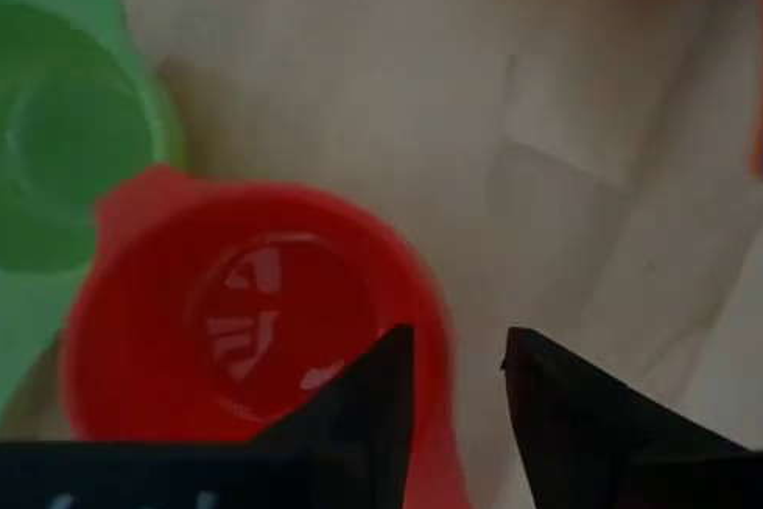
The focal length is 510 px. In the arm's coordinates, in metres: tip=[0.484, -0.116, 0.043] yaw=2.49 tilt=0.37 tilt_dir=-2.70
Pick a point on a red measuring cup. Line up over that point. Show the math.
Red measuring cup: pixel (251, 282)
Where the gripper would land: (431, 325)
Offset right in the picture ≈ -0.050 m
Offset up in the picture ≈ 0.015 m
Picture right, in the arm's axes = (cos(yaw), sin(yaw)) = (cos(2.49), sin(2.49)) = (-0.795, 0.606)
Picture up, in the arm's axes = (-sin(yaw), cos(yaw)) = (-0.606, -0.795)
Move = offset right × picture right + offset up × picture up = -0.050 × (-0.795, 0.606) + 0.015 × (-0.606, -0.795) = (0.031, -0.042) m
Goal = tip + move = (0.484, -0.116) + (0.031, -0.042) = (0.515, -0.158) m
Length of the move = √(0.031² + (-0.042)²) = 0.052 m
Already lined up (within 0.02 m)? 0.052 ≥ 0.02, so no
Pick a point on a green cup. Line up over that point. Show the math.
Green cup: pixel (50, 122)
Where the gripper would land: (431, 325)
Offset right in the picture ≈ -0.099 m
Offset up in the picture ≈ 0.055 m
Picture right, in the arm's axes = (cos(yaw), sin(yaw)) = (cos(2.49), sin(2.49)) = (-0.795, 0.606)
Picture up, in the arm's axes = (-sin(yaw), cos(yaw)) = (-0.606, -0.795)
Move = offset right × picture right + offset up × picture up = -0.099 × (-0.795, 0.606) + 0.055 × (-0.606, -0.795) = (0.045, -0.104) m
Goal = tip + move = (0.484, -0.116) + (0.045, -0.104) = (0.529, -0.220) m
Length of the move = √(0.045² + (-0.104)²) = 0.113 m
Already lined up (within 0.02 m)? 0.113 ≥ 0.02, so no
